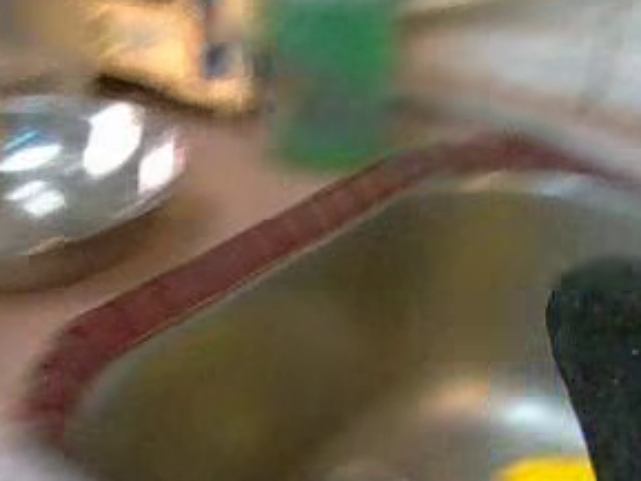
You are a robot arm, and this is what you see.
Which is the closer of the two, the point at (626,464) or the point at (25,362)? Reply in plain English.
The point at (626,464) is closer to the camera.
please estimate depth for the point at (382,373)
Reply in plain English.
The camera is 18.3in from the point at (382,373).
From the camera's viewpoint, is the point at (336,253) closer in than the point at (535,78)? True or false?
True
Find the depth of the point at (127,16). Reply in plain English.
Depth: 18.6in.
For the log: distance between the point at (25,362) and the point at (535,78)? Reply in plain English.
Approximately 14.4in.
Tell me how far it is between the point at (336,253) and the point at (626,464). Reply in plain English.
About 12.7in, straight-line.
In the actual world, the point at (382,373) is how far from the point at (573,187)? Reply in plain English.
My estimate is 5.2in.
